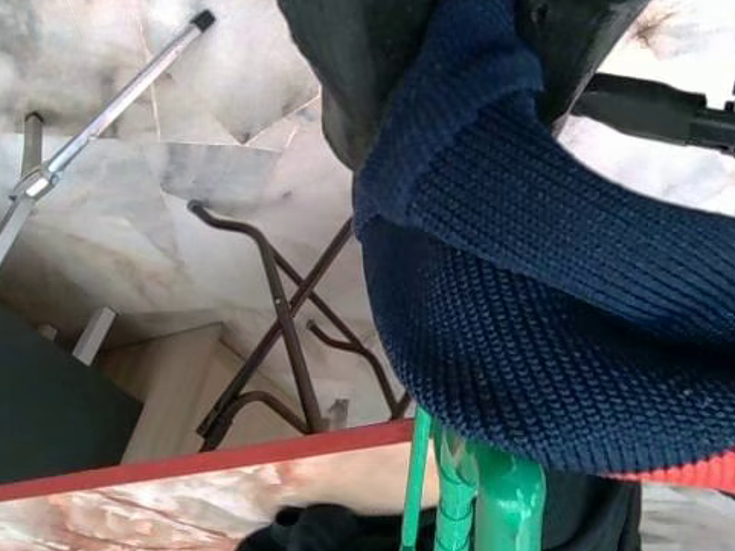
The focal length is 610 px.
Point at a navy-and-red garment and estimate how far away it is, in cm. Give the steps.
Pixel: (589, 325)
Edges: (499, 446), (698, 211)
Span in pixels = sqrt((698 - 499)^2 + (446 - 211)^2) = 308 px
Physical span ≈ 3.0 cm
Depth = focal length * physical span / span in pixels = 610 * 3.0 / 308 = 5.9 cm
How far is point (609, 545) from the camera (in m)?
0.53
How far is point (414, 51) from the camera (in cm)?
6.3
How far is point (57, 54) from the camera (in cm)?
101.1
